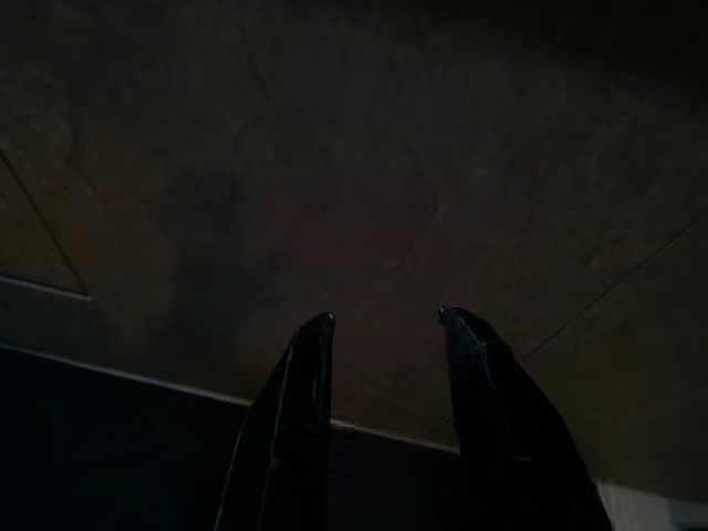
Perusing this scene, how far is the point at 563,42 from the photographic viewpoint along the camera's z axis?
0.221 meters

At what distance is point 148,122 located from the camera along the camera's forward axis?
29.8cm

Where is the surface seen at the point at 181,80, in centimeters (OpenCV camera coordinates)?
(-10.5, -10.6, 26.9)

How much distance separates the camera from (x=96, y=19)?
0.250m

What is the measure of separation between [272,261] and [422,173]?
16.4 centimetres

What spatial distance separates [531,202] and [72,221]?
389mm

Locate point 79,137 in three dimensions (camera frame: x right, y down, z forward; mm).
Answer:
(-199, -84, 320)

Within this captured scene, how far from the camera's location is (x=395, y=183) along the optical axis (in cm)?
29.8

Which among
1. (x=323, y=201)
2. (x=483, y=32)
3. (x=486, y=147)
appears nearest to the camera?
(x=483, y=32)

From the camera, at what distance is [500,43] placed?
0.742ft

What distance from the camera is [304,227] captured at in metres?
0.347

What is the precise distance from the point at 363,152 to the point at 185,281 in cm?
25.5

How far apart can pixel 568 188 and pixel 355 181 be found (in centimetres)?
13.9

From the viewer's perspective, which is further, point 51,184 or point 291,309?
point 291,309

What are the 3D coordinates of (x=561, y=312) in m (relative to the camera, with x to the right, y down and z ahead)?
(0.180, 0.050, 0.387)

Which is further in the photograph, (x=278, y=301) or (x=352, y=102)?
(x=278, y=301)

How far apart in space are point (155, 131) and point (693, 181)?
345 millimetres

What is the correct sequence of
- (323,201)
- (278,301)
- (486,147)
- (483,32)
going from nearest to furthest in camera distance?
(483,32) → (486,147) → (323,201) → (278,301)

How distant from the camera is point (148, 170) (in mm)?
333

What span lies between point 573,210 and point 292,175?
0.193 m

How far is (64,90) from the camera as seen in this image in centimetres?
29.1

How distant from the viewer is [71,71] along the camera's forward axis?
0.913 feet

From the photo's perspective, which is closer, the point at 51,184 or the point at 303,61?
the point at 303,61
